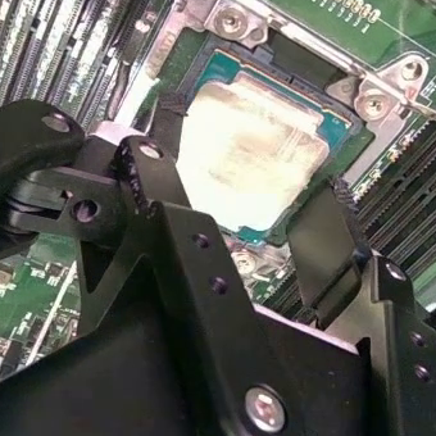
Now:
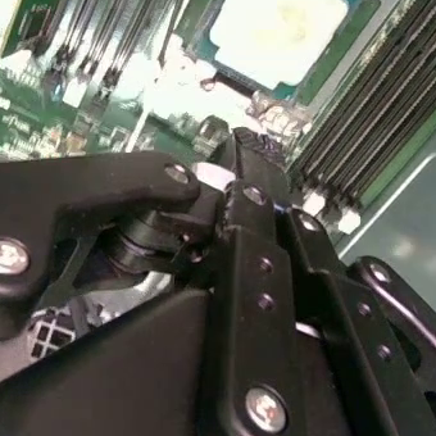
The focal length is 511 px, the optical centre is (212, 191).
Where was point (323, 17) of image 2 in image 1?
[298, 156]
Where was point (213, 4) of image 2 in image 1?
hidden
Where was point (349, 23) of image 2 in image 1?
[333, 161]
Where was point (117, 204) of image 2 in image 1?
on the gripper
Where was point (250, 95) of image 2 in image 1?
hidden
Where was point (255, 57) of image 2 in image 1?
[212, 200]
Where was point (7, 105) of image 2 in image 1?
out of view
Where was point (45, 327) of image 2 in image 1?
out of view
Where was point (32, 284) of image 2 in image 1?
on the gripper
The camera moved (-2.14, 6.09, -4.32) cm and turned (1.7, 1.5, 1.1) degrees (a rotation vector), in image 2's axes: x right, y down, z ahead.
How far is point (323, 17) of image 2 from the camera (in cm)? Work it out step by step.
In image 1: (298, 156)
Lens distortion: small
Without the rotation = (298, 156) rotated by (-1.7, -1.5, -1.1) degrees = (284, 170)
Shift in y = 170 - 17 = 153 px
Pixels from centre = 170 - 191 = -21 px
Depth = (focal length * move down - pixels from centre * move ahead) / shift = (511 * 6.09 - (-21) * (-4.32)) / 153 = (3111.99 - 90.72) / 153 = 3021.27 / 153 = 19.7 cm
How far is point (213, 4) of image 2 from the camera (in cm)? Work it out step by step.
In image 1: hidden, so can't triangulate
Depth: about 19.6 cm
